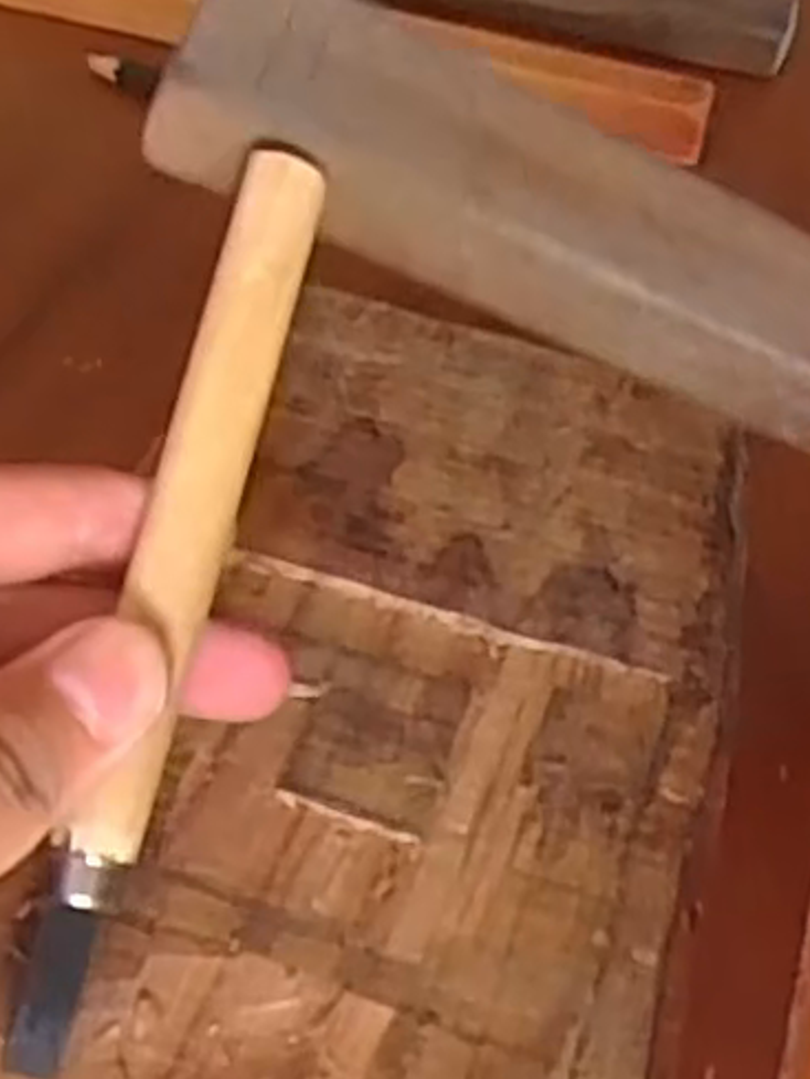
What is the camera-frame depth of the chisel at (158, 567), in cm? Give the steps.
Edges: (292, 152), (29, 1078)
True size across the line of sight ≈ 12.8 cm
Size in the image = sqrt((292 - 29)^2 + (1078 - 152)^2) = 963 px
Focal length ≈ 1420 px
Distance from the camera = focal length * true size / size in the image = 1420 * 12.8 / 963 = 18.9 cm
